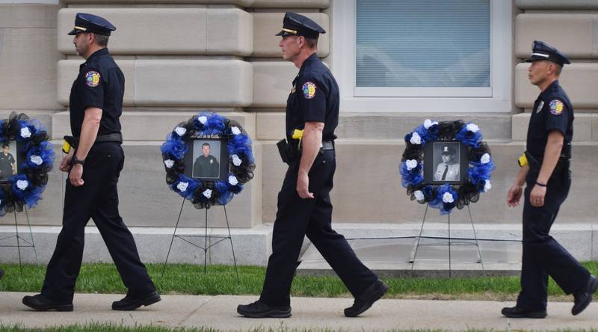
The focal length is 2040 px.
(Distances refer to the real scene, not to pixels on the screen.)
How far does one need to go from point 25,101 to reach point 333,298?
6794 mm

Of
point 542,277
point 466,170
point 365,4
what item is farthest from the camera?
point 365,4

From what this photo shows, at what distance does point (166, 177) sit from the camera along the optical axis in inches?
762

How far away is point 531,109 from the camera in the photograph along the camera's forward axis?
22.4 m

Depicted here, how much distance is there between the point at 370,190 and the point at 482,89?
72.8 inches

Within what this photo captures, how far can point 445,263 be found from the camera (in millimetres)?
19031

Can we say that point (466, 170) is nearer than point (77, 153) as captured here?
No

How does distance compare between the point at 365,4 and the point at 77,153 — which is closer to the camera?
the point at 77,153

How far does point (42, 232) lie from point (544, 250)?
26.3 ft

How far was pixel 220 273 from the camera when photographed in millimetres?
19234

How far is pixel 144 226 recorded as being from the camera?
21312 millimetres

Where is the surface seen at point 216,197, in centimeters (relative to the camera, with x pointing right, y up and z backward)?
(-77, -29, -1889)

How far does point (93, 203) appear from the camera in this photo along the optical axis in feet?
49.8

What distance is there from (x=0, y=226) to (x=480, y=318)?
805cm

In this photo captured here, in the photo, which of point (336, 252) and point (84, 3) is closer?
point (336, 252)

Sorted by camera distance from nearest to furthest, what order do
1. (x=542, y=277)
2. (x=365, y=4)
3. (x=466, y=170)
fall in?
(x=542, y=277) → (x=466, y=170) → (x=365, y=4)

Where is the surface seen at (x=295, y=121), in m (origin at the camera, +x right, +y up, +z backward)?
(-0.02, 0.32, -14.62)

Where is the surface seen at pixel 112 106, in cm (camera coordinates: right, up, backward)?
(-140, 45, -1525)

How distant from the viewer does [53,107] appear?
22.4 metres

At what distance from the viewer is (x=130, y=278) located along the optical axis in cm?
1527

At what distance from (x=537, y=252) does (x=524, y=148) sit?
300 inches

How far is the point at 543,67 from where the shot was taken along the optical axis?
14.6 meters

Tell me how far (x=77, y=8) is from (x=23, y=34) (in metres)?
1.08
